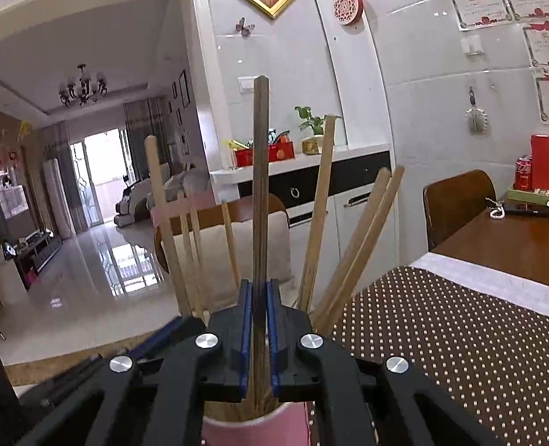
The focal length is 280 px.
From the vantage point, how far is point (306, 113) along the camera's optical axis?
49.63 inches

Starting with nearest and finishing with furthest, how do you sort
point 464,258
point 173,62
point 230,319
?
point 230,319
point 464,258
point 173,62

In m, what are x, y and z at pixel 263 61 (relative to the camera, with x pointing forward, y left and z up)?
(1.296, 0.051, 0.862)

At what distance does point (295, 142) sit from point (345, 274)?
1336 millimetres

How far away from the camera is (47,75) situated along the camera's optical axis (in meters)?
2.38

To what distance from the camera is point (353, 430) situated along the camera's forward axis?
0.04 meters

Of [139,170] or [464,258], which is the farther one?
[139,170]

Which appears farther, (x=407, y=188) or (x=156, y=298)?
(x=156, y=298)

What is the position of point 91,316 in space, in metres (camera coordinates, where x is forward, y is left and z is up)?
(1.822, 1.493, -0.784)

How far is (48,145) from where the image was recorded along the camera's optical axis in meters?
3.90

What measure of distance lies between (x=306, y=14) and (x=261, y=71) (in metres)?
0.57

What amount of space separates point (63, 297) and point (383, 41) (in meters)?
3.37

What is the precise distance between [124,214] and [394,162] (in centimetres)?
458.2

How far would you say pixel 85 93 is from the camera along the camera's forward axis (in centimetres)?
281.1

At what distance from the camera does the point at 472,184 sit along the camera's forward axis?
2.389 ft

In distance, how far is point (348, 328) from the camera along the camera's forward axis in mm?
334

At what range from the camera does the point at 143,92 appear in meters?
4.50

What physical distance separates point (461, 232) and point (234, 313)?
627 millimetres

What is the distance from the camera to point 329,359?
0.232ft

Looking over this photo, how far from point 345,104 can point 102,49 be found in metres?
3.14

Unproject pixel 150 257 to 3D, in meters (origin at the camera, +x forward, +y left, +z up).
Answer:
(2.961, 1.425, -0.407)

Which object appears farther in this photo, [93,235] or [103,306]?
[93,235]

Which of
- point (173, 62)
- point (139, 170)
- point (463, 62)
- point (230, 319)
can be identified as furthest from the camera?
point (139, 170)
